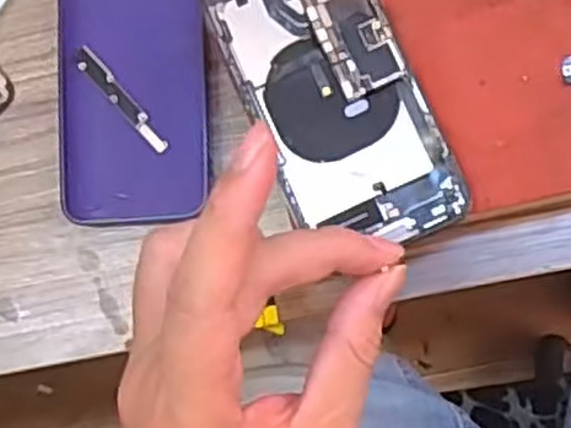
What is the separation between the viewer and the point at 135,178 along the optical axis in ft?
1.30

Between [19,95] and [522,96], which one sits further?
[19,95]

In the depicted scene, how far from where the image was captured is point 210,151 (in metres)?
0.39

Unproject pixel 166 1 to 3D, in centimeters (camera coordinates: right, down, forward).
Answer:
(-5.7, -10.2, 40.2)

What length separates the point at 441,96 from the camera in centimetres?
33.9

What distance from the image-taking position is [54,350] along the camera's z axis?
0.40 meters

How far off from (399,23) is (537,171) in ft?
0.27

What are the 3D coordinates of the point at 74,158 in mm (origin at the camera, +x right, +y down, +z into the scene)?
(-100, -26, 398)

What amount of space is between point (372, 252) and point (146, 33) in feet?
0.59

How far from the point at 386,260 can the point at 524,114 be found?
9.1 centimetres

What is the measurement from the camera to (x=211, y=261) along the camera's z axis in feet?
0.78

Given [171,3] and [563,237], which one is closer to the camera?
[563,237]

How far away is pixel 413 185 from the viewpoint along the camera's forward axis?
336 millimetres

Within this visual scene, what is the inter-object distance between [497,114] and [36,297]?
9.19 inches

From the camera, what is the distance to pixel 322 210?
34.1 centimetres

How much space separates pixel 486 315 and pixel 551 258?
69.2cm

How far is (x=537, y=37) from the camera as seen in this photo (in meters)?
0.33

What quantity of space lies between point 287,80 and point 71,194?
122 millimetres

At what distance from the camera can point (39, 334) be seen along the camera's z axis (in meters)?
0.40

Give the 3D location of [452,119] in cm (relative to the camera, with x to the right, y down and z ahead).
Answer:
(6.8, -3.9, 33.7)

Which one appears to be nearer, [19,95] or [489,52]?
[489,52]
